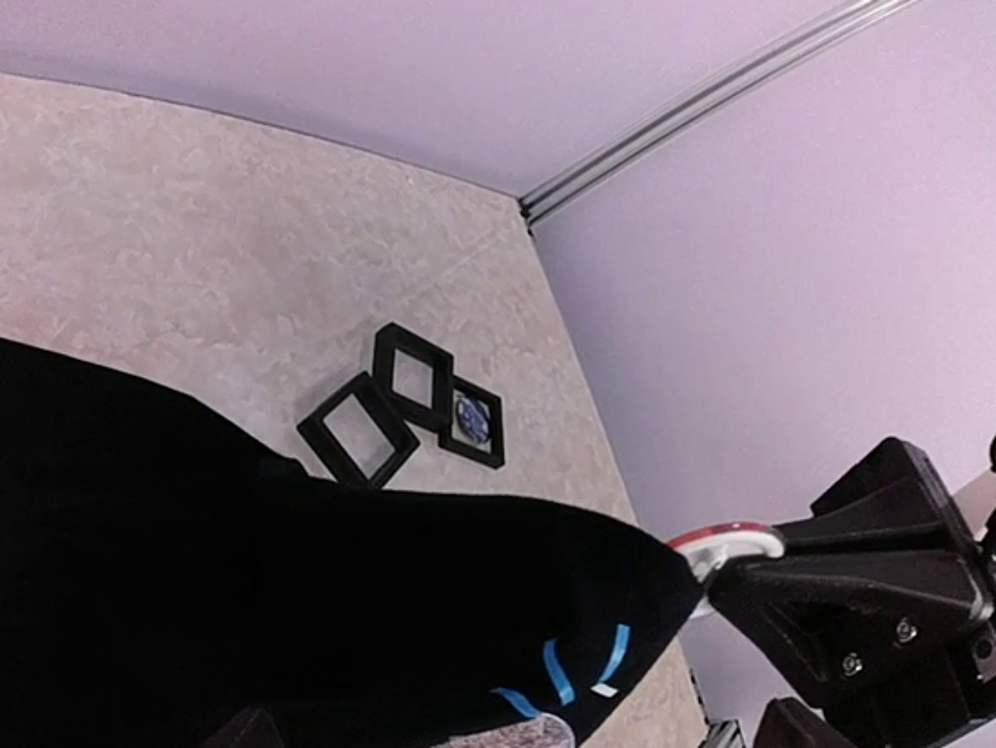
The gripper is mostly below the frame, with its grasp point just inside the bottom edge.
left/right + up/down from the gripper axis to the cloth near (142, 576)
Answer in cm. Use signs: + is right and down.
(-18.8, 10.7)
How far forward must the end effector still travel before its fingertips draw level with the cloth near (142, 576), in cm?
16.1
